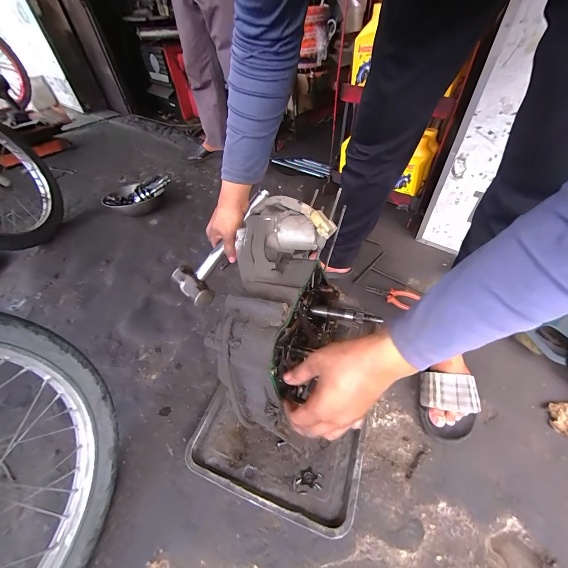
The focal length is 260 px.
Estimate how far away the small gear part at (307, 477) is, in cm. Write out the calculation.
Edge pixels: (309, 466), (309, 487)
Actual span across the view ≈ 4.2 cm
Span in the image = 487 - 466 = 21 px
Distance from the camera = focal length · actual span / span in the image = 260 · 4.2 / 21 = 52.0 cm
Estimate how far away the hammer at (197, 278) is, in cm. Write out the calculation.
Edge pixels: (173, 281), (268, 192)
Actual span across the view ≈ 26.1 cm
Span in the image = √((268 - 173)² + (281 - 192)²) = 130 px
Distance from the camera = focal length · actual span / span in the image = 260 · 26.1 / 130 = 52.2 cm
